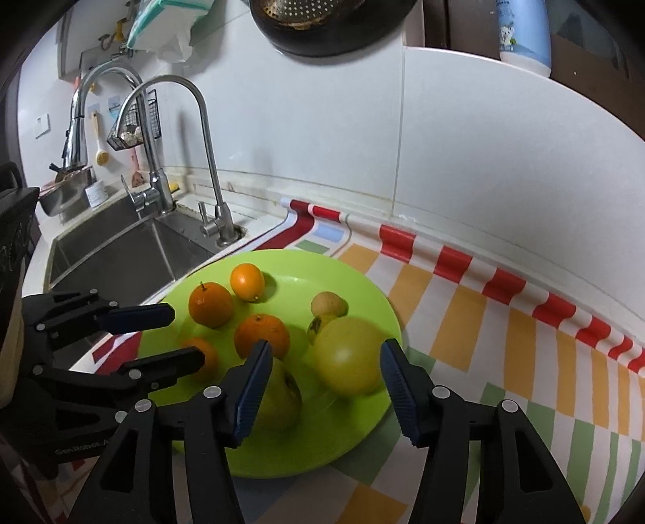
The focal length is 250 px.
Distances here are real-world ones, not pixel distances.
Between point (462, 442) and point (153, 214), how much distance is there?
2.169 feet

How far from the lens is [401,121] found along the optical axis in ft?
0.702

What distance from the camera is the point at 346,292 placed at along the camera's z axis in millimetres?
227

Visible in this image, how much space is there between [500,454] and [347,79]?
32.2 cm

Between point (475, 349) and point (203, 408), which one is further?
point (475, 349)

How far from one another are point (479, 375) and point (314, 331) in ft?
0.469

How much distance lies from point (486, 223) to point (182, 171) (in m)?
0.663

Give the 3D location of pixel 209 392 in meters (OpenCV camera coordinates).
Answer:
(-0.040, 0.040, 0.073)

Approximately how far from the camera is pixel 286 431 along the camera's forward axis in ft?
0.433

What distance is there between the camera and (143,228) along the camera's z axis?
0.441 metres

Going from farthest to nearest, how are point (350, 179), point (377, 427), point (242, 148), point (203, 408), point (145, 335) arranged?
point (242, 148), point (350, 179), point (145, 335), point (377, 427), point (203, 408)

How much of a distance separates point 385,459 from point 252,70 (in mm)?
469

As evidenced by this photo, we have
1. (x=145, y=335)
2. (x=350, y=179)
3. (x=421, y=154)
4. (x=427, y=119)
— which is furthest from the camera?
(x=350, y=179)

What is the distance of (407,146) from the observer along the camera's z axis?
0.747 feet

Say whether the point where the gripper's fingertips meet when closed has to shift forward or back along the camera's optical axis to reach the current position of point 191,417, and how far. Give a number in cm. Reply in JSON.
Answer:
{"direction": "back", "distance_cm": 7.0}

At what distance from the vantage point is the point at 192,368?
12.7 cm

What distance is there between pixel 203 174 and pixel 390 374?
0.552 m

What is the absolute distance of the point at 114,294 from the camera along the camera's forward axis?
27.5cm

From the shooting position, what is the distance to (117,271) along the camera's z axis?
32.5 centimetres

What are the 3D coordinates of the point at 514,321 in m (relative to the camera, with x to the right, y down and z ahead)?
(0.201, 0.046, 0.206)

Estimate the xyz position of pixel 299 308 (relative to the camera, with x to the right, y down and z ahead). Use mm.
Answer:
(-24, 28, 224)

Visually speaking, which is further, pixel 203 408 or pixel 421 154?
pixel 421 154

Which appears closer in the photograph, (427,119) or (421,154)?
(427,119)

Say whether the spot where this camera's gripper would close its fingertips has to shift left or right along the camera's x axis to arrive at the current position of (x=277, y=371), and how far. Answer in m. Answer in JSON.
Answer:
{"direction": "left", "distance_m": 0.028}

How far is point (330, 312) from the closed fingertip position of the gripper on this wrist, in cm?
6.9

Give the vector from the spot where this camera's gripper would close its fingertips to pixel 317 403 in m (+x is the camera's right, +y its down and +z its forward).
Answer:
(-0.007, 0.048, 0.022)

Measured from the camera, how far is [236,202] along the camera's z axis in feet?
1.403
